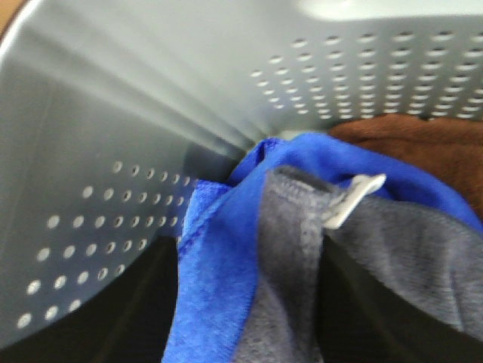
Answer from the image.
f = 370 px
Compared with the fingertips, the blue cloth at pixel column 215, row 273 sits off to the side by 0.9 cm left.
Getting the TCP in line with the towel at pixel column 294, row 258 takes 1.8 cm right and 0.0 cm up.
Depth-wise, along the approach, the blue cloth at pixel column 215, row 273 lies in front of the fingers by 1.8 cm.
